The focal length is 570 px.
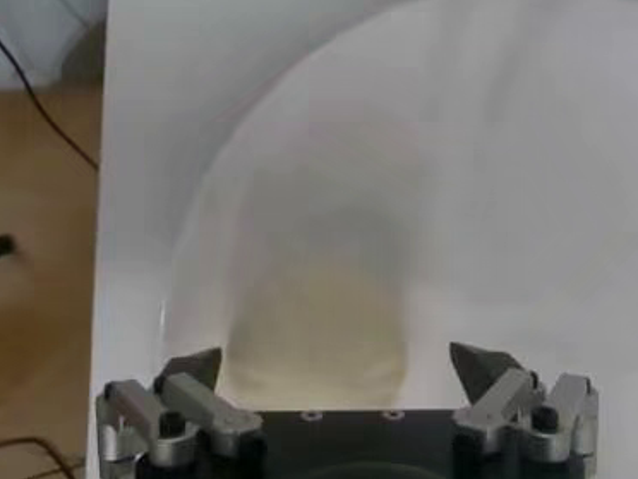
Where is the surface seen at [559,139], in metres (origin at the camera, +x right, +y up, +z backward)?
(0.109, 0.045, -0.254)

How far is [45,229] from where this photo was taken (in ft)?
3.274

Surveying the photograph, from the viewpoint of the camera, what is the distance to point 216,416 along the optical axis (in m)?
0.156

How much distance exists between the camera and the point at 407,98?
0.241 metres

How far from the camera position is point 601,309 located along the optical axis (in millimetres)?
271

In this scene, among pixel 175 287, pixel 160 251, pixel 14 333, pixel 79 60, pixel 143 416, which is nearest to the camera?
pixel 143 416

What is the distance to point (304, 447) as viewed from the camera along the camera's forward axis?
154mm

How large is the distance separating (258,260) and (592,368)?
6.70 inches

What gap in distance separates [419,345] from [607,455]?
112 mm

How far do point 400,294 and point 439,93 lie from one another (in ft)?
0.300

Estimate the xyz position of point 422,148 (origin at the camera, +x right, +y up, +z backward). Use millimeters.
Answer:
(46, 40, -250)

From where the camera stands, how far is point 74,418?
1.044 meters

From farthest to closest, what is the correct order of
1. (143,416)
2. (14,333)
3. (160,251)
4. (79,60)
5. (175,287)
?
(14,333) → (79,60) → (160,251) → (175,287) → (143,416)

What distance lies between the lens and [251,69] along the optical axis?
249 millimetres

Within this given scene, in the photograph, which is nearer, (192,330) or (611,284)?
(192,330)

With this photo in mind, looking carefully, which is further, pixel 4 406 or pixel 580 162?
pixel 4 406

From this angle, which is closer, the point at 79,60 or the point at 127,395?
the point at 127,395

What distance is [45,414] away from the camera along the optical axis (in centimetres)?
104.0

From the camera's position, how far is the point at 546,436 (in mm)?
150

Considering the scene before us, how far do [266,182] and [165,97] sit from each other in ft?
0.201

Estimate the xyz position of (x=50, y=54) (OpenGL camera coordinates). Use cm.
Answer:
(-37.2, 25.6, -77.0)

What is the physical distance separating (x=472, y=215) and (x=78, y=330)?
93.6 cm

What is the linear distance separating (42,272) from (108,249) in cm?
85.5
